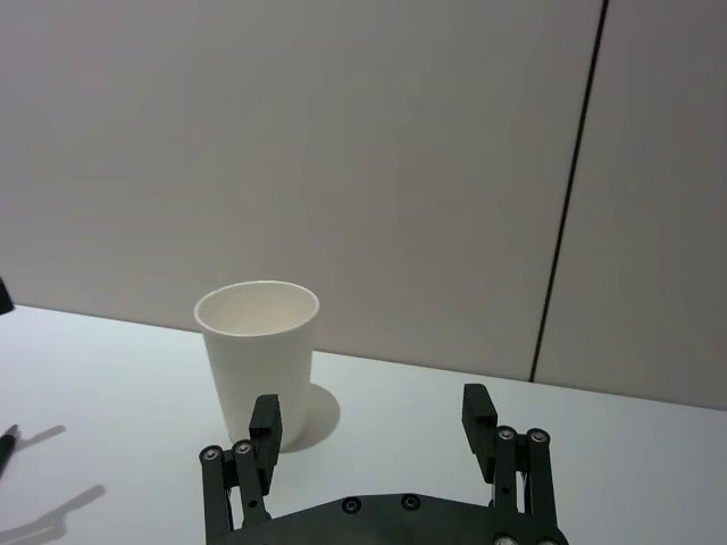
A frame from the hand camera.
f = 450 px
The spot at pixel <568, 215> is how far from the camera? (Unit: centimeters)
36.4 centimeters
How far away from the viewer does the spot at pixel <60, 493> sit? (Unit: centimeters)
32.5 centimeters
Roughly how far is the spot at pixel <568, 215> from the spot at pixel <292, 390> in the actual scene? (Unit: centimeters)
26.0 centimeters
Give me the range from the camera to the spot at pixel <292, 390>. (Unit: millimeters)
331 millimeters
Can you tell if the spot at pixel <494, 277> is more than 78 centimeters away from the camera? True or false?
False
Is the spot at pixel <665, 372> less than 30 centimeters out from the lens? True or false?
False
